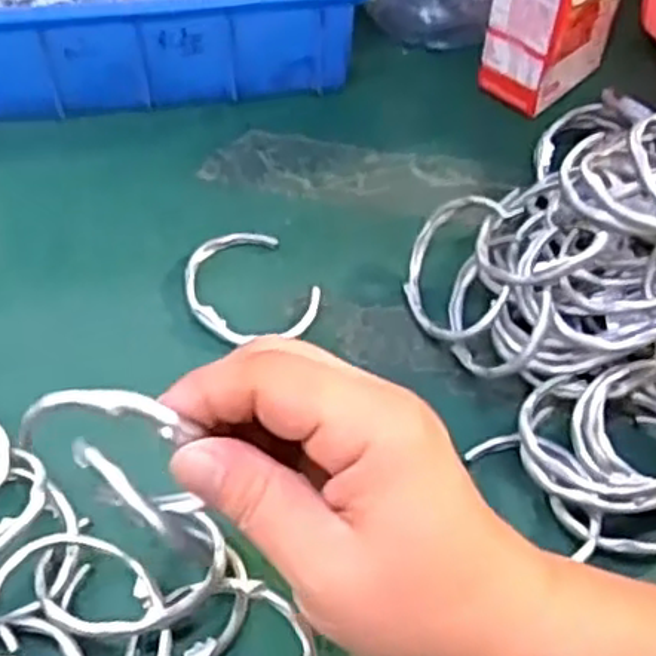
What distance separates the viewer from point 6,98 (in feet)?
1.525

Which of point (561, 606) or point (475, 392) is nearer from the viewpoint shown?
point (561, 606)

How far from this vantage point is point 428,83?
1.705ft

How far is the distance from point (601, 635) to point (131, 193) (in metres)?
0.301

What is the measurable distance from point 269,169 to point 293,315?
0.093 meters

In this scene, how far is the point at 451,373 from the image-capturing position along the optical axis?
15.51 inches

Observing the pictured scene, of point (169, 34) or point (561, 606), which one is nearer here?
point (561, 606)

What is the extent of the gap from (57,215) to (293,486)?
0.243 m

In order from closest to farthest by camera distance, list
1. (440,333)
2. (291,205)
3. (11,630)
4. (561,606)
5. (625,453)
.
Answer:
(561,606) → (11,630) → (625,453) → (440,333) → (291,205)

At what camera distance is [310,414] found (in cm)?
24.4

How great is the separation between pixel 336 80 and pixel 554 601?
32.2 cm

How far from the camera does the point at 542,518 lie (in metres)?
0.355

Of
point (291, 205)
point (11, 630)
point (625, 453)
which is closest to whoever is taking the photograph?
point (11, 630)

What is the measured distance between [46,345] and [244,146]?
149 mm

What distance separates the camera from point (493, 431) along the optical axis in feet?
1.256

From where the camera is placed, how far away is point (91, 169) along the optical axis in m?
0.459

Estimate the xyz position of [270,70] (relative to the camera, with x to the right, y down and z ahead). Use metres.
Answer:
(-0.031, -0.138, 0.482)

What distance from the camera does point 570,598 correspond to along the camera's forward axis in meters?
0.261

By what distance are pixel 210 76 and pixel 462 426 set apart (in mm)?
231

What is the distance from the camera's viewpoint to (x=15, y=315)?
408mm

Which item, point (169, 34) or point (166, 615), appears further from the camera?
point (169, 34)

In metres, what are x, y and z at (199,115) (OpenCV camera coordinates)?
(-0.069, -0.114, 0.483)

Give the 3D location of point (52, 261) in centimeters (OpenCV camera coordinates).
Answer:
(-13.0, -3.1, 42.4)
